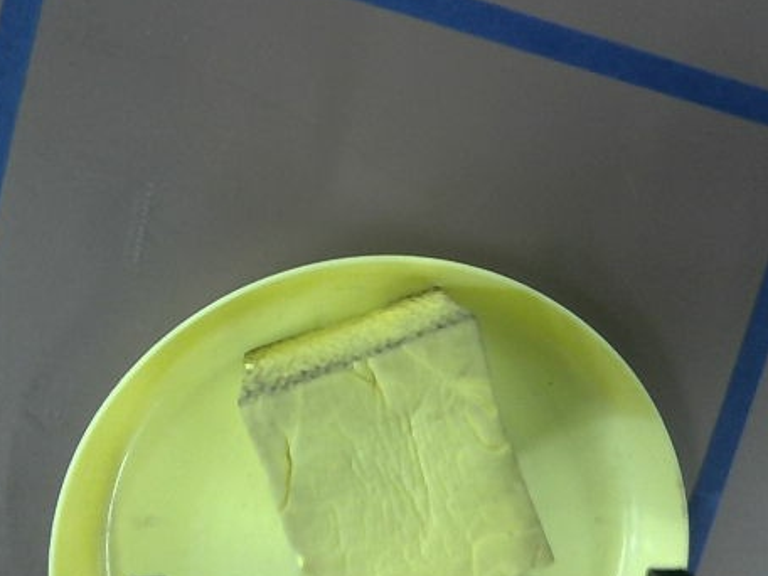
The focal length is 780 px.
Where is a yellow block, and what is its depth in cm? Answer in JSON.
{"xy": [393, 465], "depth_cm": 17.7}
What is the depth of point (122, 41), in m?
0.215
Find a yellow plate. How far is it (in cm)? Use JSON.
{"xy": [610, 573], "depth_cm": 24.9}
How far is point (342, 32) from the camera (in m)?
0.221
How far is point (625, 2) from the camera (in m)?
0.228
